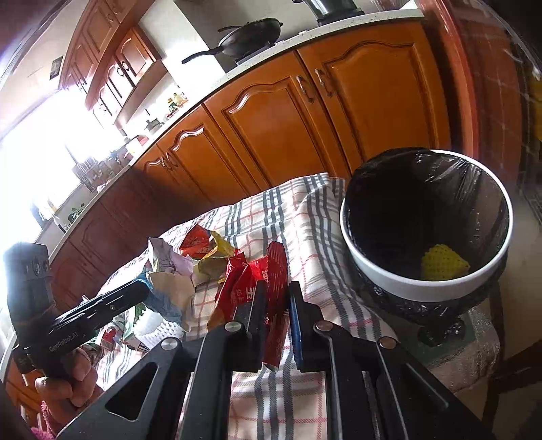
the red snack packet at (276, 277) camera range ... 12.3 cm.
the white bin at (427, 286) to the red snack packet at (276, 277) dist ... 10.9 cm.
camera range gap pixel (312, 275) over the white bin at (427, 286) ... 7.0 cm.
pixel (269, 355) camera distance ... 9.5 cm.
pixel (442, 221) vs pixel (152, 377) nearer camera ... Pixel (152, 377).
